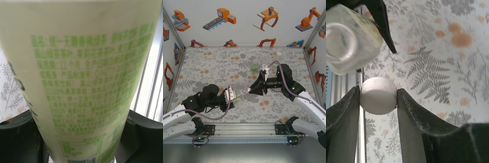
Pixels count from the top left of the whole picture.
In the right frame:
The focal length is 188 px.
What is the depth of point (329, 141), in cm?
6.1
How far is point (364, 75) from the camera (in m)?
0.489
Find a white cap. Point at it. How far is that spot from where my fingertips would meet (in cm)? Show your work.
Where the fingertips would meet: pixel (378, 92), depth ≈ 14.9 cm
White cap: pixel (378, 95), depth ≈ 13.6 cm
Forward = object depth − fingertip depth = 13.6 − 14.9 = -1.3 cm
Right of the fingertips ≈ 0.0 cm
Down from the fingertips ≈ 0.1 cm
Straight-line distance = √(forward² + right² + down²) = √((-1.3)² + 0.0² + 0.1²) = 1.3 cm
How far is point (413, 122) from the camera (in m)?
0.081
